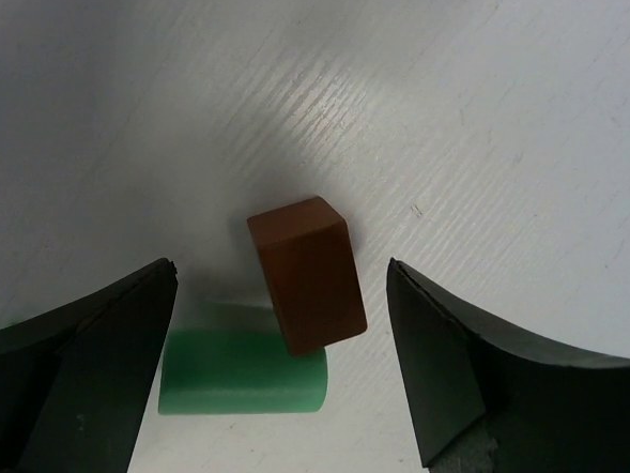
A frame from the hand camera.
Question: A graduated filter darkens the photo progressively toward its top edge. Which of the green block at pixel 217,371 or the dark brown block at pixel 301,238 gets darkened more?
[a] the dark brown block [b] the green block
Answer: a

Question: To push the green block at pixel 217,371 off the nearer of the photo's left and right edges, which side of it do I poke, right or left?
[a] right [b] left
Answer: a

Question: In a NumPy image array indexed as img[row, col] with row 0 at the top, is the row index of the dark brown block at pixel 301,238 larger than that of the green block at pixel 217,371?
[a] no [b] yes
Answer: a

